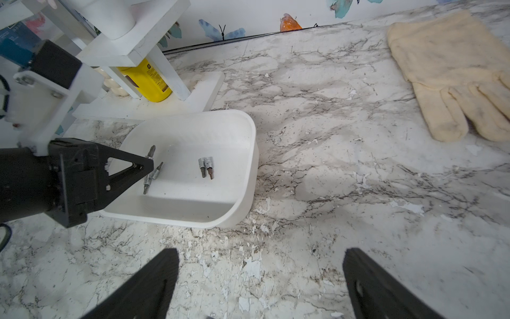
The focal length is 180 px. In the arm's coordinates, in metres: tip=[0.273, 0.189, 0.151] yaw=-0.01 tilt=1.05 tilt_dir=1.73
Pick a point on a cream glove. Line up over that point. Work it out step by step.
Cream glove: pixel (452, 59)
Where the gripper would land: (289, 271)
Offset right in the picture ≈ 0.270 m
Offset up in the picture ≈ 0.258 m
Picture right, in the arm's axes = (cos(yaw), sin(yaw)) = (cos(-0.01), sin(-0.01)) = (1.000, -0.010)
Picture up, in the arm's axes = (-sin(yaw), cos(yaw)) = (0.010, 1.000)
Move = offset right · picture right + offset up · picture up = 0.270 · (1.000, -0.010) + 0.258 · (0.010, 1.000) = (0.273, 0.255) m
New position = tip + move = (0.273, 0.189) + (0.273, 0.255) = (0.546, 0.444) m
Length of the move = √(0.273² + 0.255²) = 0.374 m
Lined up before moving (within 0.02 m)? 0.374 ≥ 0.02, so no
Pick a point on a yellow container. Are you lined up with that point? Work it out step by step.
Yellow container: pixel (146, 78)
Where the gripper would land: (289, 271)
Offset right in the picture ≈ -0.253 m
Offset up in the picture ≈ 0.312 m
Picture right, in the arm's axes = (cos(yaw), sin(yaw)) = (cos(-0.01), sin(-0.01)) = (1.000, -0.010)
Picture up, in the arm's axes = (-sin(yaw), cos(yaw)) = (0.010, 1.000)
Move = offset right · picture right + offset up · picture up = -0.253 · (1.000, -0.010) + 0.312 · (0.010, 1.000) = (-0.250, 0.315) m
New position = tip + move = (0.273, 0.189) + (-0.250, 0.315) = (0.023, 0.504) m
Length of the move = √((-0.250)² + 0.315²) = 0.402 m
Lined up (within 0.02 m)? 0.402 ≥ 0.02, so no
